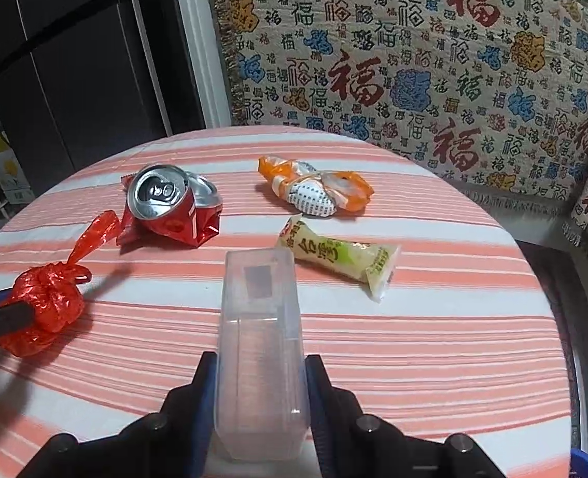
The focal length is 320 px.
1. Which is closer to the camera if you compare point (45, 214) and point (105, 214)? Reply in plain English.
Point (105, 214) sits closer.
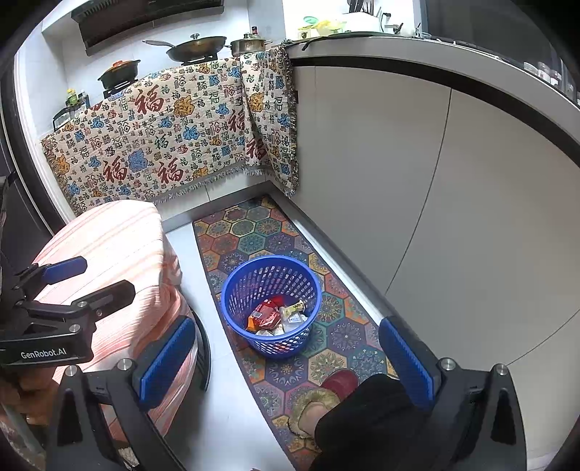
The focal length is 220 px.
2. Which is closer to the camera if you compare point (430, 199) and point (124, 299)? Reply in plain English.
Point (124, 299) sits closer.
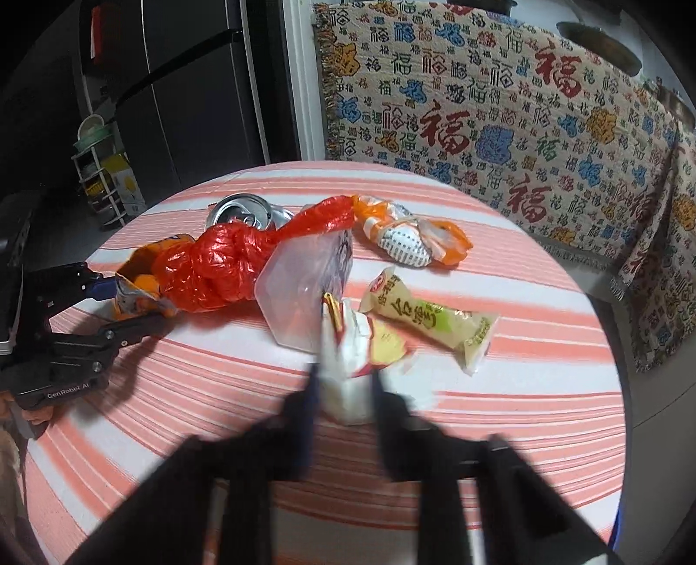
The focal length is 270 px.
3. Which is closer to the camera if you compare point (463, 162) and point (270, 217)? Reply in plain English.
Point (270, 217) sits closer.
